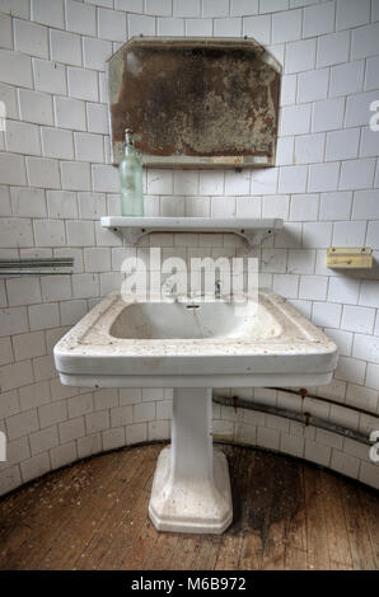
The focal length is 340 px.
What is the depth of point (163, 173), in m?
1.27
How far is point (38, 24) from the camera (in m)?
1.10
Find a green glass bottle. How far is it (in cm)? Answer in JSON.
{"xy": [131, 178], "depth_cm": 117.3}
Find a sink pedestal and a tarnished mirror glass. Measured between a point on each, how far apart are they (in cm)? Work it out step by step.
Sink pedestal: at (191, 471), depth: about 113.5 cm
Tarnished mirror glass: at (195, 100), depth: about 119.8 cm
Gap in the image plane: about 125.9 cm
Depth gap = 119.8 - 113.5 = 6.3 cm
Total distance = sqrt(gap in the image plane^2 + depth gap^2) = sqrt(125.9^2 + 6.3^2) = 126.1 cm
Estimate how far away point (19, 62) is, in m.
1.10
